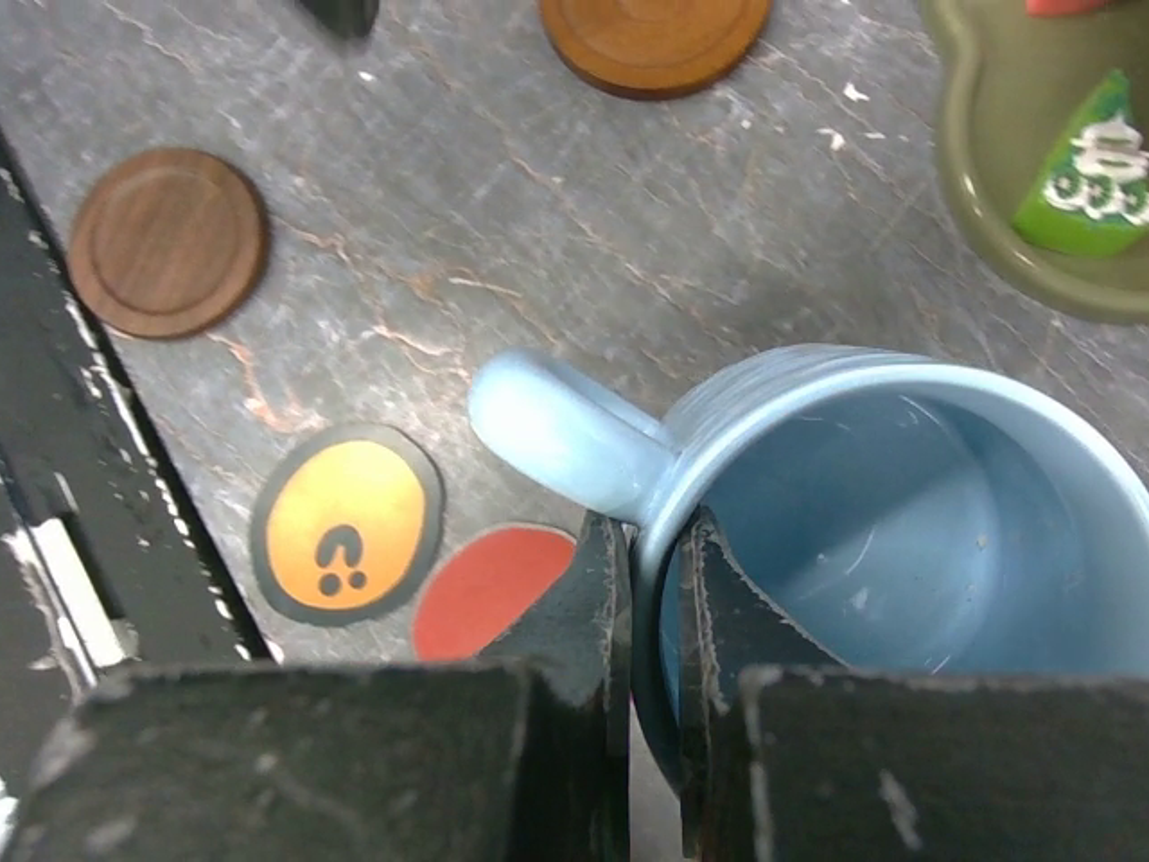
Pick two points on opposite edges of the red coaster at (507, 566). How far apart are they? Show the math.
Real size ~ 7.6 cm
Edges: (416, 653), (543, 526)
Size in pixels = sqrt((543 - 416)**2 + (653 - 526)**2) = 180 px
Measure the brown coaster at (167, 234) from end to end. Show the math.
Real size ~ 8.9 cm
Edges: (96, 314), (237, 173)
Size in pixels = sqrt((237 - 96)**2 + (314 - 173)**2) = 199 px
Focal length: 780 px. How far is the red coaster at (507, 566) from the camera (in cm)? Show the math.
Distance from the camera = focal length * real size / size in pixels = 780 * 7.6 / 180 = 32.9 cm
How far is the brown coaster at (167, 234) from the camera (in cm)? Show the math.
Distance from the camera = focal length * real size / size in pixels = 780 * 8.9 / 199 = 34.9 cm
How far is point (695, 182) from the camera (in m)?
0.351
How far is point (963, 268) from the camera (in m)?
0.344
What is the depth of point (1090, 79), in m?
0.348
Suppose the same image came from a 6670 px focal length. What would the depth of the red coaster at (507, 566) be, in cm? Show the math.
Distance from the camera = focal length * real size / size in pixels = 6670 * 7.6 / 180 = 281.6 cm
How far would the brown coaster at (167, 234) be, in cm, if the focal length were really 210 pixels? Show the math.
Distance from the camera = focal length * real size / size in pixels = 210 * 8.9 / 199 = 9.4 cm
